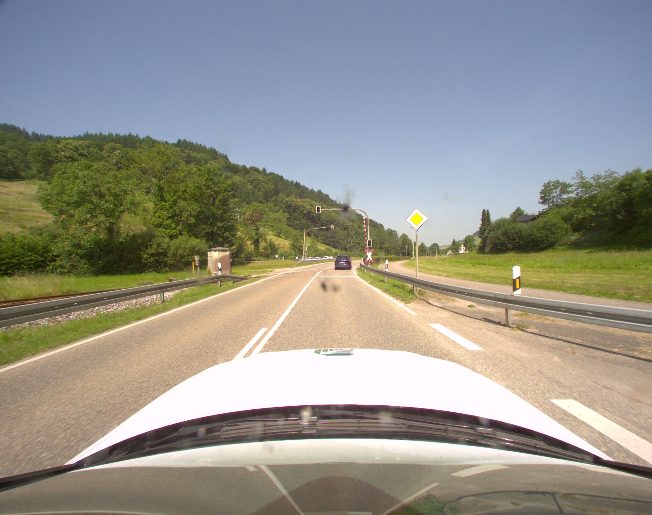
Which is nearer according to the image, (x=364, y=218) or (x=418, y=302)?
(x=418, y=302)

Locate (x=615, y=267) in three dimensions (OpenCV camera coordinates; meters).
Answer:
(12.61, 0.49, 10.78)

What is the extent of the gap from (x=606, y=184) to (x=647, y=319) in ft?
270

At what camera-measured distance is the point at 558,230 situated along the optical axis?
60.4 metres

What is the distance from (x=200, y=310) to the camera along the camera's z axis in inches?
278

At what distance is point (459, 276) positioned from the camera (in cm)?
1377

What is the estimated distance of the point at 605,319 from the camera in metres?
3.65

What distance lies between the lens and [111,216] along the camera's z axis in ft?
84.3

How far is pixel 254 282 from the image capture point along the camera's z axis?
579 inches

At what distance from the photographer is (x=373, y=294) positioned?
9645mm

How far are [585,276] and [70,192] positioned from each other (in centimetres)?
3786

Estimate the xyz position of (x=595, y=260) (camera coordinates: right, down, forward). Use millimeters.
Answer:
(14296, 258, 13156)

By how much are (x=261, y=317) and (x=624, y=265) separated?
16.2 metres

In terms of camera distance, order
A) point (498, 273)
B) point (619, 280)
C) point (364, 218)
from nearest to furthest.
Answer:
point (619, 280) < point (498, 273) < point (364, 218)

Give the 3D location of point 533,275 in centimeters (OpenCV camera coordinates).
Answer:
(946, 91, 1138)

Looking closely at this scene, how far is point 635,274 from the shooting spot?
9.02 metres

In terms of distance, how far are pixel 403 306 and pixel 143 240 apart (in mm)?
33261

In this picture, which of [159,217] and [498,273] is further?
[159,217]

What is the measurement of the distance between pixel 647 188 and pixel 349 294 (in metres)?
57.1

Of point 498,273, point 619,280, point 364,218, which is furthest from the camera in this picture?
point 364,218

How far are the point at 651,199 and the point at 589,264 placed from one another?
47.0 meters

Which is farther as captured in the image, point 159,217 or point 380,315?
point 159,217

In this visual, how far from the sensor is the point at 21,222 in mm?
72382
